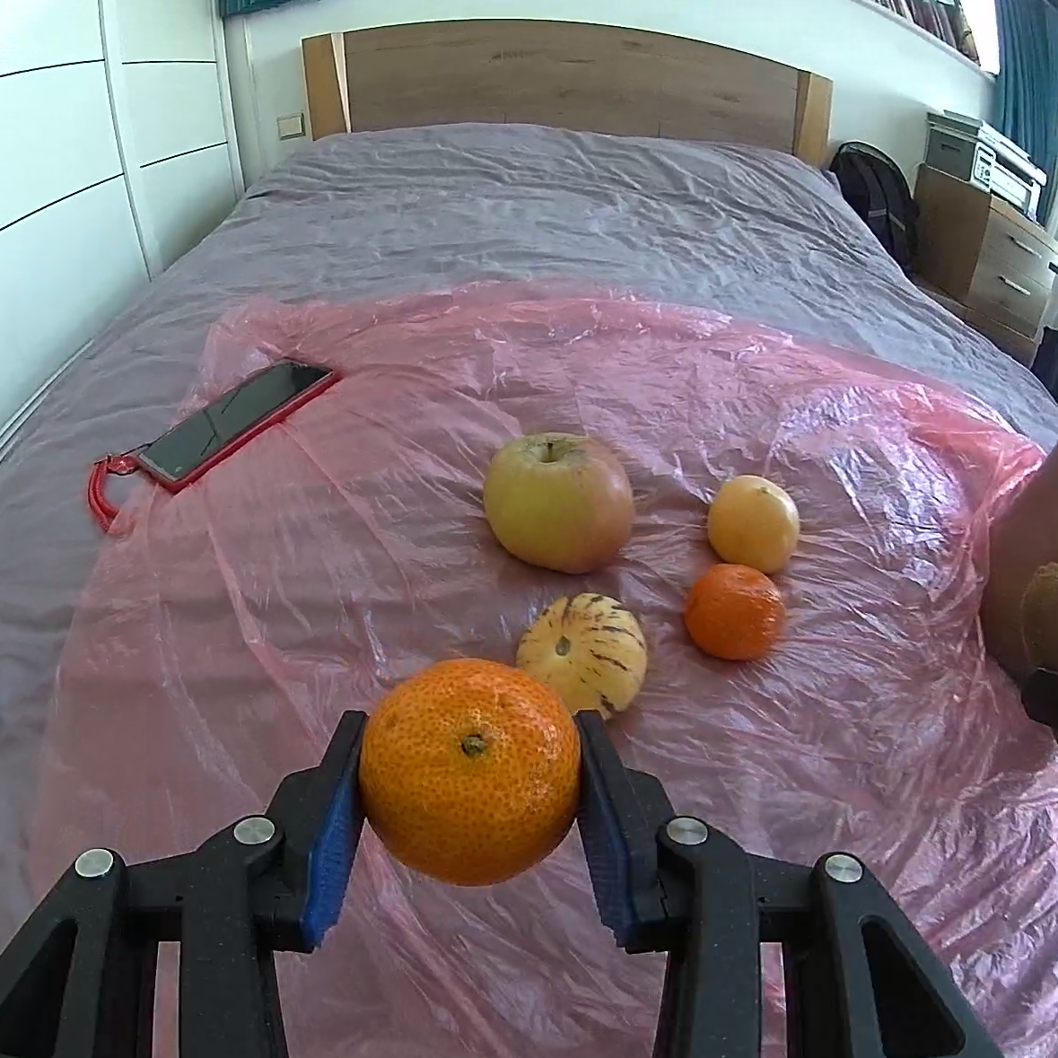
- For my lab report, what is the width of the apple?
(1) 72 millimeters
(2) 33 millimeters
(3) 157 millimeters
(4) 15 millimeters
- 1
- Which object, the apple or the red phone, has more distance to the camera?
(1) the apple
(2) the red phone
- 2
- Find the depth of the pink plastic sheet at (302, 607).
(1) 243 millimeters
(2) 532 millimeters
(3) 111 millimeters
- 1
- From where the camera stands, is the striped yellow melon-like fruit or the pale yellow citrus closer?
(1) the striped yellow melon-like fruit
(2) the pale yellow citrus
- 1
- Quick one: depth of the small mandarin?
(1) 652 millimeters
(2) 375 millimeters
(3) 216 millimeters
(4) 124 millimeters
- 3
